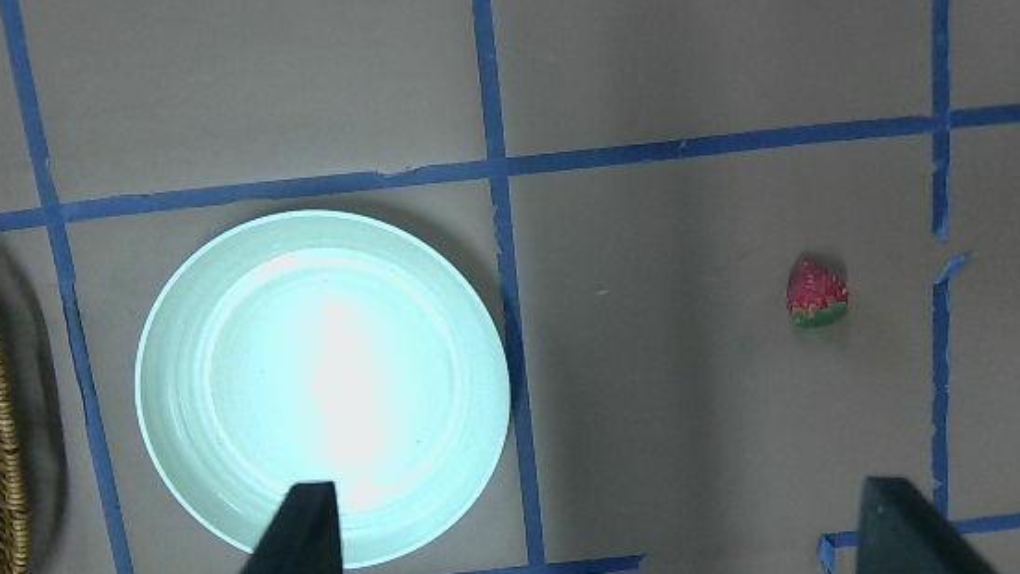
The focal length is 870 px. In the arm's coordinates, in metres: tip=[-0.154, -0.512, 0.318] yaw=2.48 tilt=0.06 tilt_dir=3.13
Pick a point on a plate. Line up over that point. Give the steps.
Plate: pixel (317, 345)
Spot straight below the gripper: (543, 263)
Offset right in the image ≈ -0.123 m
Offset up in the image ≈ -0.042 m
Image right, in the arm's axes = (cos(yaw), sin(yaw)) = (cos(2.48), sin(2.48)) = (-0.789, 0.614)
Image up, in the arm's axes = (-sin(yaw), cos(yaw)) = (-0.614, -0.789)
Move = offset right × image right + offset up × image up = -0.123 × (-0.789, 0.614) + (-0.042) × (-0.614, -0.789) = (0.123, -0.042) m
Target = tip + move = (-0.154, -0.512) + (0.123, -0.042) = (-0.031, -0.554) m
Length of the move = √(0.123² + (-0.042)²) = 0.130 m
Lined up to begin with (within 0.02 m)? 0.130 ≥ 0.02, so no
